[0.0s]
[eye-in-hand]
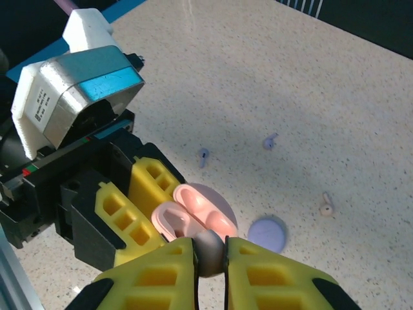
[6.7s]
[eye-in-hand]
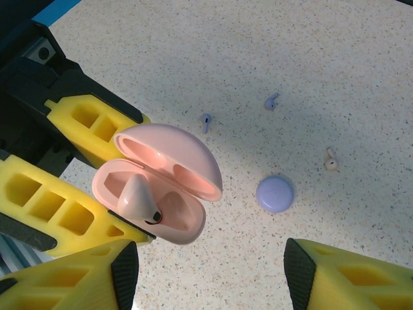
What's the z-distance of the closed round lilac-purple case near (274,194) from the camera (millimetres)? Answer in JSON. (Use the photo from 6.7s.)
{"result_mm": 336}
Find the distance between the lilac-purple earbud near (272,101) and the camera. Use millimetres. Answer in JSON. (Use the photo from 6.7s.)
{"result_mm": 396}
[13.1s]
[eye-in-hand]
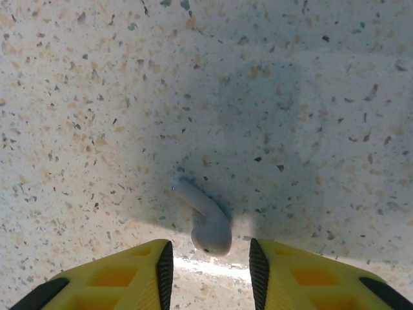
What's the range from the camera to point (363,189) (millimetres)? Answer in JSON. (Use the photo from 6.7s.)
{"result_mm": 341}
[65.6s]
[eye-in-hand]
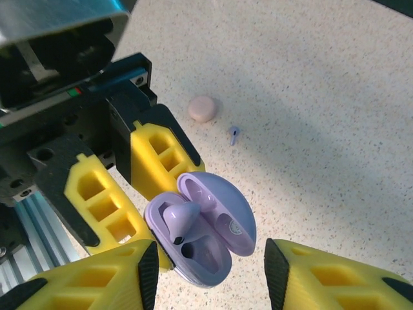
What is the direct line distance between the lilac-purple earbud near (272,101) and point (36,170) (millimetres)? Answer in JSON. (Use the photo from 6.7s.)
{"result_mm": 355}
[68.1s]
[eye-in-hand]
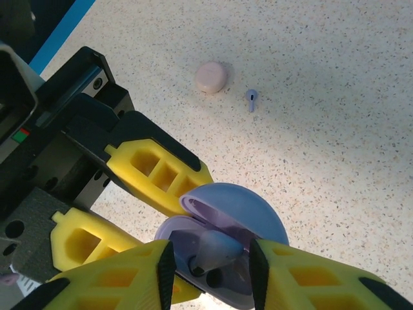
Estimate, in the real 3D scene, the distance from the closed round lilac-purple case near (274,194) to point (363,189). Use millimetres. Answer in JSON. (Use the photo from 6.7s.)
{"result_mm": 124}
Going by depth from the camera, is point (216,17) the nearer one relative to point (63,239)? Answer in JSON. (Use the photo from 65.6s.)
{"result": false}
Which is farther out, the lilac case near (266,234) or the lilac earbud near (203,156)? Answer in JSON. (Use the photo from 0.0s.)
{"result": "lilac earbud"}
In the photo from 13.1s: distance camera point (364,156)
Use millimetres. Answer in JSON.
{"result_mm": 85}
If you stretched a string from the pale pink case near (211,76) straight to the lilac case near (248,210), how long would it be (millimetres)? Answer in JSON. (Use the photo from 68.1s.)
{"result_mm": 313}
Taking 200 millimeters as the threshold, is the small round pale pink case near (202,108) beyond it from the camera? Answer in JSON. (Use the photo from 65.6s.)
{"result": true}
